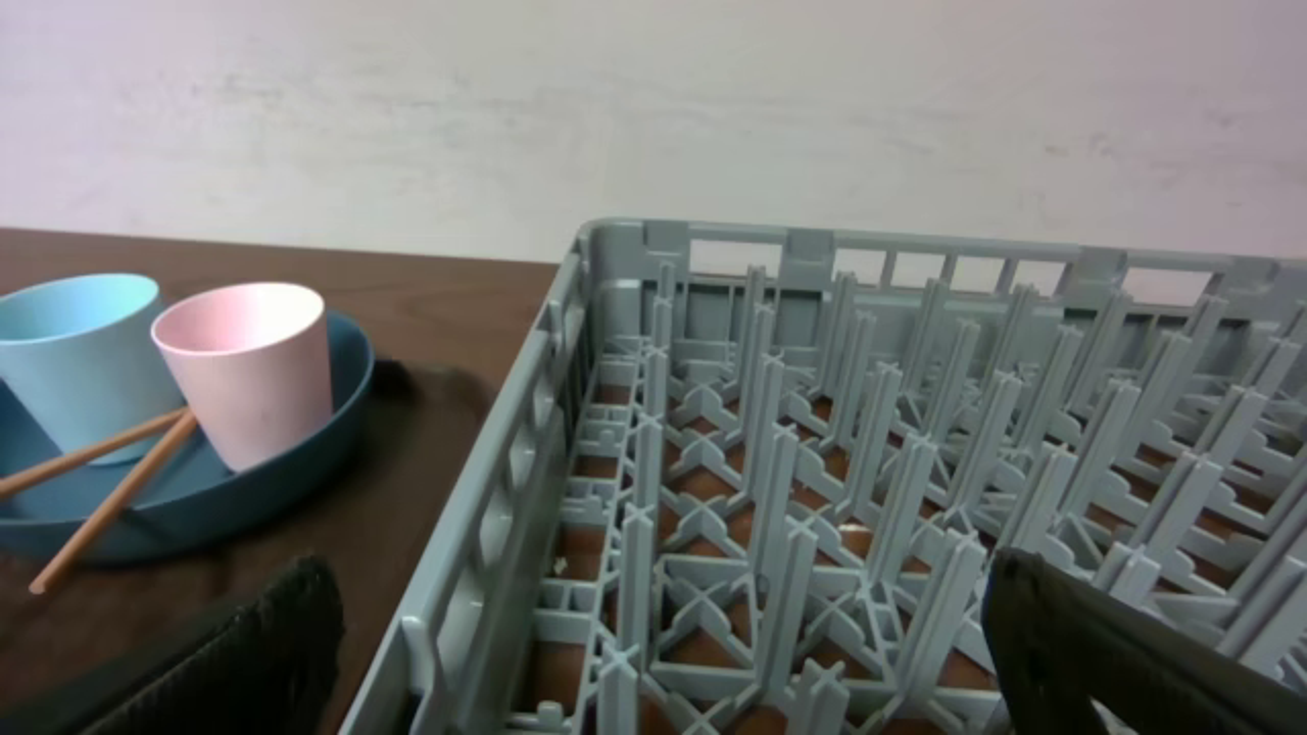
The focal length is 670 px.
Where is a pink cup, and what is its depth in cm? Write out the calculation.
Pixel: (252, 395)
Endpoints: (189, 400), (325, 326)
Size in the image = √((325 − 189)² + (400 − 326)²) = 155 px
Physical size ≈ 7.0 cm
Depth = focal length × physical size ÷ size in the image = 670 × 7.0 ÷ 155 = 30.3 cm
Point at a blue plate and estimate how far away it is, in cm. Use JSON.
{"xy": [197, 503], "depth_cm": 27.9}
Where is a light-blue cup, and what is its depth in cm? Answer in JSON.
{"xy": [84, 370], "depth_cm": 31.2}
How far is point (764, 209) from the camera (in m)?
0.581
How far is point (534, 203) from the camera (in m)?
0.599
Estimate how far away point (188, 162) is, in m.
0.609
